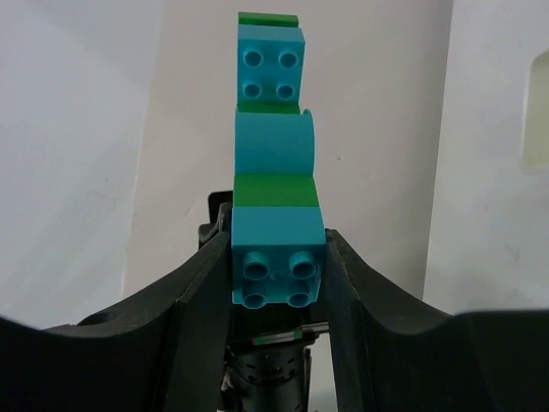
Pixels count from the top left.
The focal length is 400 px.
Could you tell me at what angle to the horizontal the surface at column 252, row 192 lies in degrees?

around 87 deg

